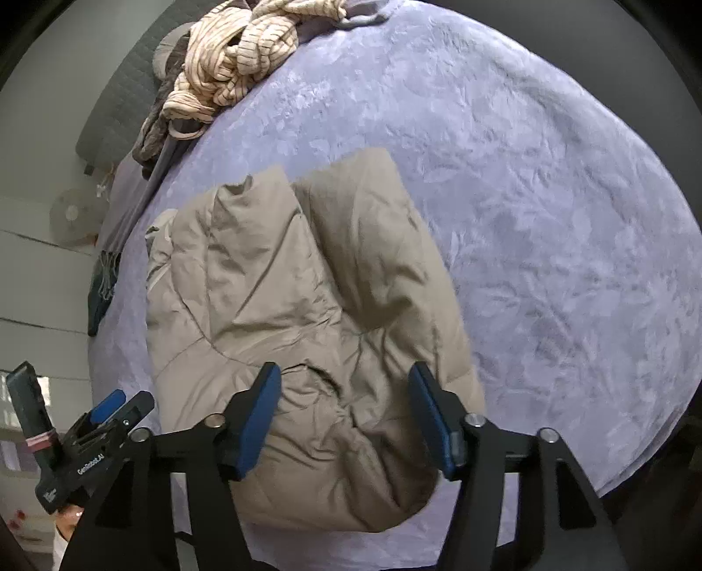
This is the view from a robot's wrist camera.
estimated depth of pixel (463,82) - 8.3 in
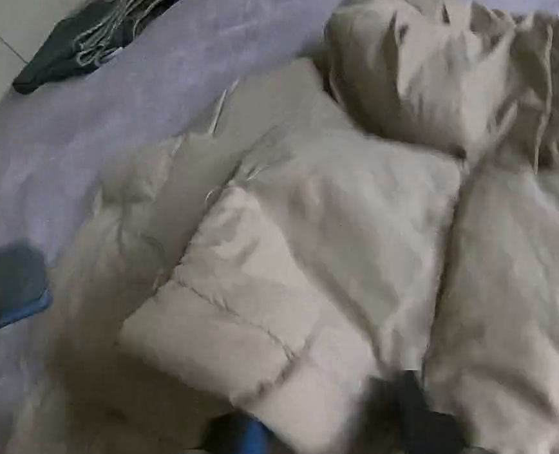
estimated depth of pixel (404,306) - 4.8 in
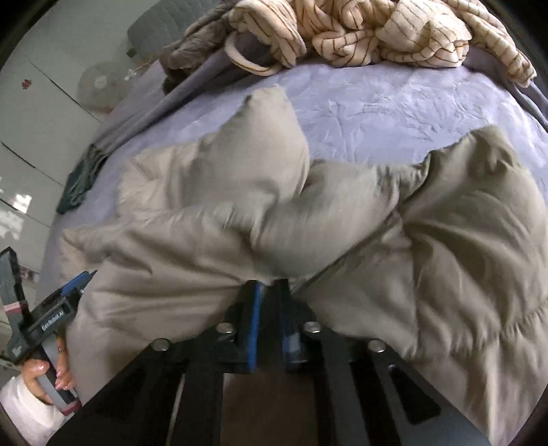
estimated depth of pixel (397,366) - 2.1 in
